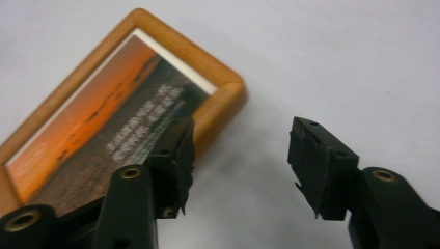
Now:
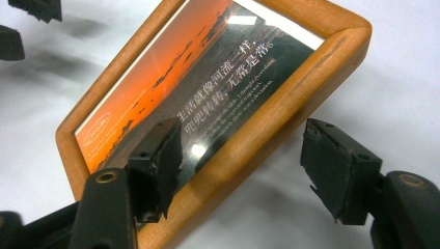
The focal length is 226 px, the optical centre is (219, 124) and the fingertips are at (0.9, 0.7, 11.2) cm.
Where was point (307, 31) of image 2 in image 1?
[206, 81]
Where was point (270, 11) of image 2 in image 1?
[181, 64]
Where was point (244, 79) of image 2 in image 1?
[161, 116]
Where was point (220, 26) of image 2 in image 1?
[145, 71]
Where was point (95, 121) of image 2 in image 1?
[30, 152]
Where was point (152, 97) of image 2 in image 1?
[85, 129]
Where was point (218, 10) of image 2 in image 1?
[143, 58]
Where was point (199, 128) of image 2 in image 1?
[126, 156]
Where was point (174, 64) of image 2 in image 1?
[107, 102]
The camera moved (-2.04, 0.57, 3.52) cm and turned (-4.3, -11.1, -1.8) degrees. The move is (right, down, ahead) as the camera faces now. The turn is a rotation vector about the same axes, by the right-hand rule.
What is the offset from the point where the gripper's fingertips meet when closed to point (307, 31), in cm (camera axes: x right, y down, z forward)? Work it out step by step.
Same point in image 1: (206, 81)
Lens distortion: small
Corrected for the turn = (206, 81) rotated by (4.3, 11.1, 1.8) degrees = (252, 63)
Parallax in x = 252 - 307 = -55 px
Pixels from centre = 252 - 219 = 33 px
Depth = (focal length * move right - pixels from centre * move ahead) / parallax = (226 * (-2.04) - 33 * 3.52) / (-55) = (-461.04 - 116.16) / (-55) = -577.2 / (-55) = 10.5 cm
Right of the camera = (x - centre x) * depth / focal length = (307 - 219) * 10.5 / 226 = 4.1 cm
Down from the camera = (y - centre y) * depth / focal length = (31 - 124) * 10.5 / 226 = -4.3 cm
From the fingertips = (right, down, depth) - fingertips = (4.1, -4.3, 10.5) - (0.9, 0.7, 11.2) = (3.2, -5.0, -0.7) cm
Is that point where the fingertips would close? no
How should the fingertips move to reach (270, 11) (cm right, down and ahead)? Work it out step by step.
Same point in image 1: (181, 64)
Lens distortion: small
Corrected for the turn = (181, 64) rotated by (4.3, 11.1, 1.8) degrees = (227, 46)
Parallax in x = 227 - 270 = -43 px
Pixels from centre = 227 - 219 = 8 px
Depth = (focal length * move right - pixels from centre * move ahead) / parallax = (226 * (-2.04) - 8 * 3.52) / (-43) = (-461.04 - 28.16) / (-43) = -489.2 / (-43) = 11.4 cm
Right of the camera = (x - centre x) * depth / focal length = (270 - 219) * 11.4 / 226 = 2.6 cm
Down from the camera = (y - centre y) * depth / focal length = (11 - 124) * 11.4 / 226 = -5.7 cm
From the fingertips = (right, down, depth) - fingertips = (2.6, -5.7, 11.4) - (0.9, 0.7, 11.2) = (1.7, -6.4, 0.2) cm
Is that point where the fingertips would close? no
